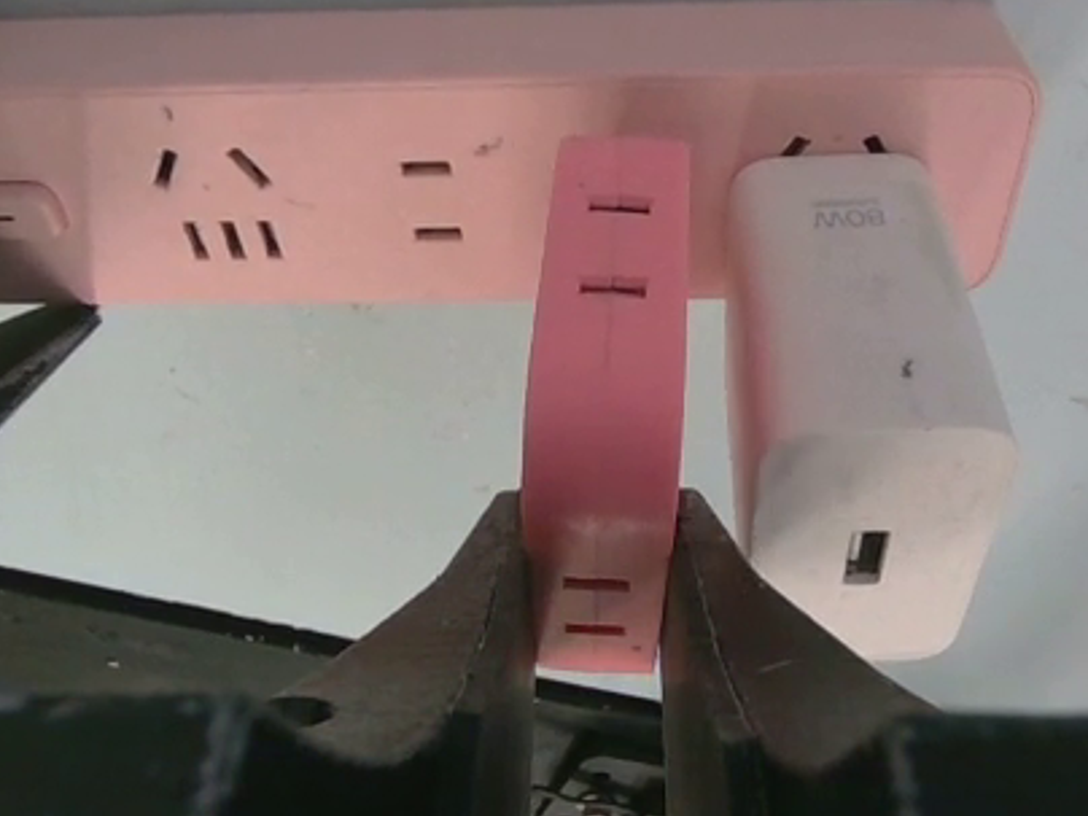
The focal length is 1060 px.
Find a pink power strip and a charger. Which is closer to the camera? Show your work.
Pink power strip: pixel (362, 157), depth: about 16.6 cm
Charger: pixel (871, 429), depth: about 13.1 cm
Comparison: 13.1 < 16.6
Answer: charger
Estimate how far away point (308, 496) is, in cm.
27.1
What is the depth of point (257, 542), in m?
0.287
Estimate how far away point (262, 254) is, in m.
0.181
